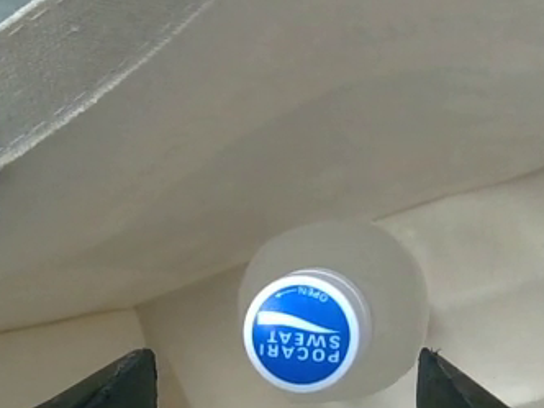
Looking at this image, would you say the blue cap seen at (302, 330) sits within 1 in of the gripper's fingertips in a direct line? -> Yes.
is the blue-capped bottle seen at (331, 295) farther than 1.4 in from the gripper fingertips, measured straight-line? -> No.
